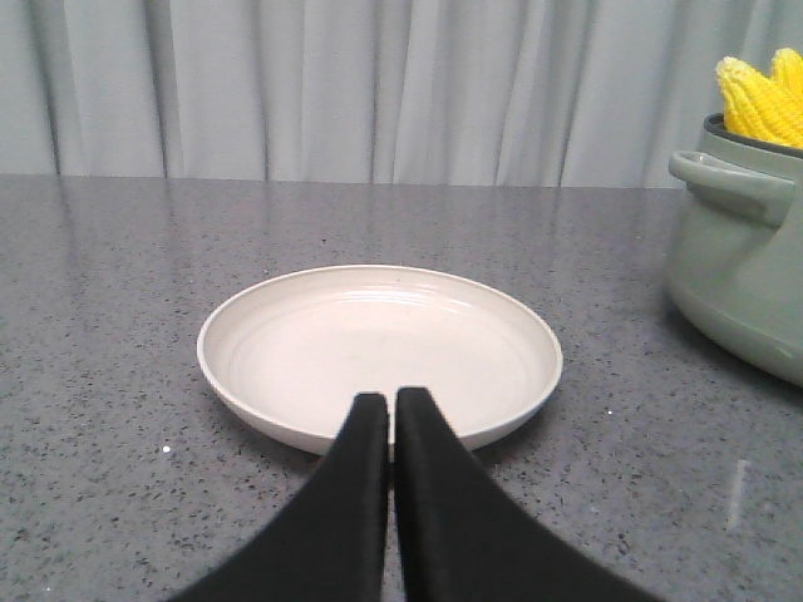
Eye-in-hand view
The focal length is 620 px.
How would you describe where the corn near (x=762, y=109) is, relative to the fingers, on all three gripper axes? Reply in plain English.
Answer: Roughly 9.0 inches right, 1.0 inches up and 11.0 inches forward.
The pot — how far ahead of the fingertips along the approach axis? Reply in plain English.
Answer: The pot: 9.0 inches.
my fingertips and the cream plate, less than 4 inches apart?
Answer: No
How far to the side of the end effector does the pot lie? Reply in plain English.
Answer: Maybe 7.9 inches right.
